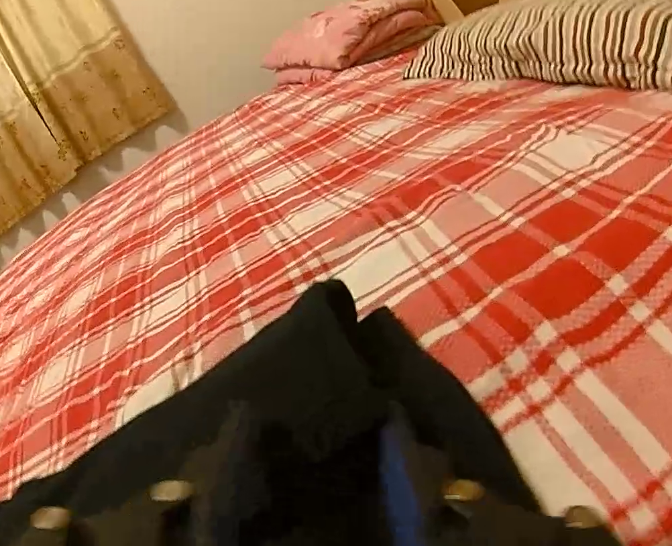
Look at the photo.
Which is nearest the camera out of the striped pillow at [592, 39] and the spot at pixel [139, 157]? the striped pillow at [592, 39]
